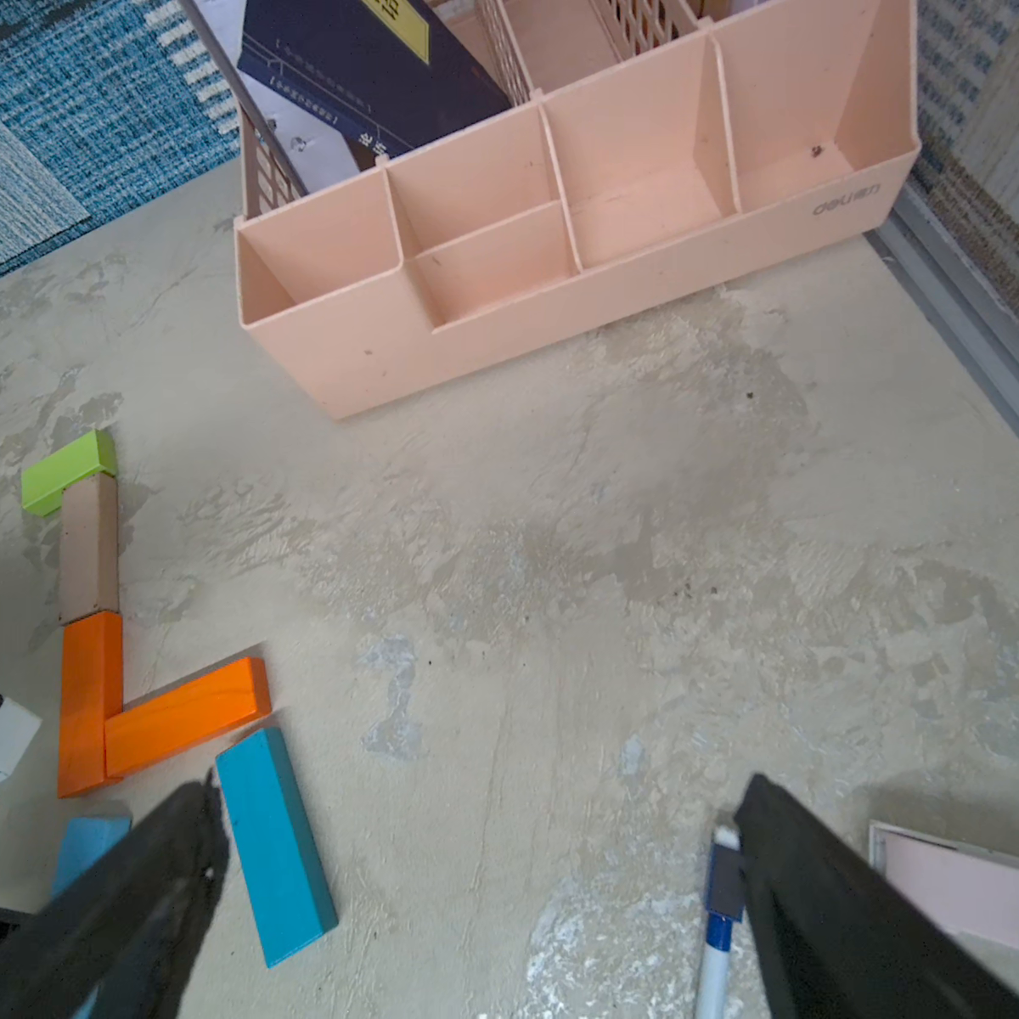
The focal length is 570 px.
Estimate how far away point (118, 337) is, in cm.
44.2
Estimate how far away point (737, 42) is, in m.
0.264
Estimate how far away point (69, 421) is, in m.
0.423
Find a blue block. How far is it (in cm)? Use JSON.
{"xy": [291, 903], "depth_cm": 25.4}
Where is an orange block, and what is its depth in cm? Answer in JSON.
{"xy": [223, 698], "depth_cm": 29.8}
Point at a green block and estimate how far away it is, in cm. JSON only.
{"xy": [87, 458], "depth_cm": 38.2}
